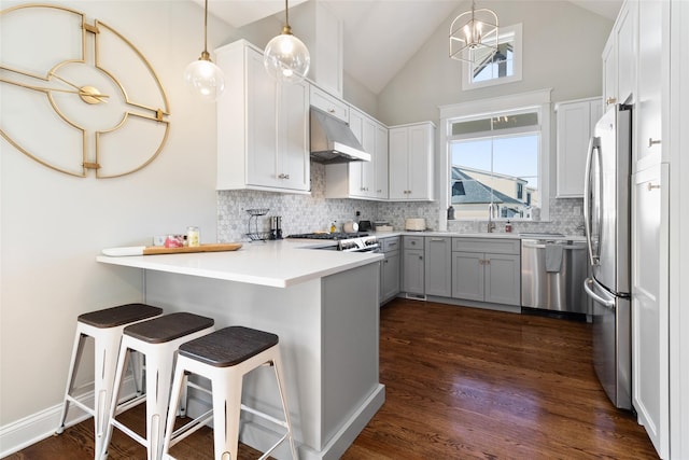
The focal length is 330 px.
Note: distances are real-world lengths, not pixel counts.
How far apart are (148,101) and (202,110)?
43 centimetres

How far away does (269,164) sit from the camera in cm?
276

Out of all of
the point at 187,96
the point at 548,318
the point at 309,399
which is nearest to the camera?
the point at 309,399

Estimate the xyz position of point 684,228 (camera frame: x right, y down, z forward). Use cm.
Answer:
(143, 0, 141)

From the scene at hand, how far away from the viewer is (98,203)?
1972 mm

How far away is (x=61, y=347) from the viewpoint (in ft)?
6.07

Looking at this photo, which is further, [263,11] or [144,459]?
[263,11]

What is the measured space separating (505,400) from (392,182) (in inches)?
136

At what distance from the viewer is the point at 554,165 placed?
169 inches

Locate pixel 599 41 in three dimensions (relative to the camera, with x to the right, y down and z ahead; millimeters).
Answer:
(3028, -2241, 3979)

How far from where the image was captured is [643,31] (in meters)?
1.76

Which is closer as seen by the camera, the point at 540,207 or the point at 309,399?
the point at 309,399

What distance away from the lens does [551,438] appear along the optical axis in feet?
5.62

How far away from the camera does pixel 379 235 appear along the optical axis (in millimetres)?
4184

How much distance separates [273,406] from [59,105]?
1.94 meters

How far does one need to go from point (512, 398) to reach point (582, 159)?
9.86 ft

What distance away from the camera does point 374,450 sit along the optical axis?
164cm

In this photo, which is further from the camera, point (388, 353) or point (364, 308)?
point (388, 353)

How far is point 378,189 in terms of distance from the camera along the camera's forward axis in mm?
4742

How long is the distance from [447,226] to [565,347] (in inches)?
92.4

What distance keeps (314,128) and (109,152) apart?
1.74 m

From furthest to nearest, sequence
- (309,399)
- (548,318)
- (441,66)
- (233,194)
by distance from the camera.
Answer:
(441,66), (548,318), (233,194), (309,399)

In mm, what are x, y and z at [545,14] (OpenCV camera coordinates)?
(2563, -2748, 4270)
